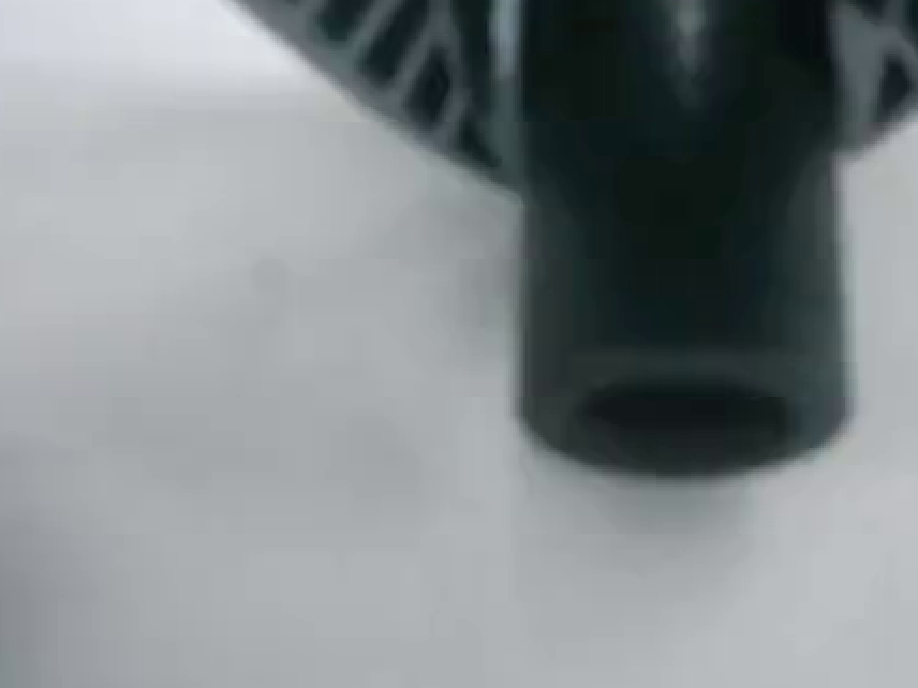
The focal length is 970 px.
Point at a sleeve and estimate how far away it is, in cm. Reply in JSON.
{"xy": [685, 264], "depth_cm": 11.2}
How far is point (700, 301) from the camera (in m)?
0.111
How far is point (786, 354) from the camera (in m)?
0.114
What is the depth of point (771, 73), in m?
0.118
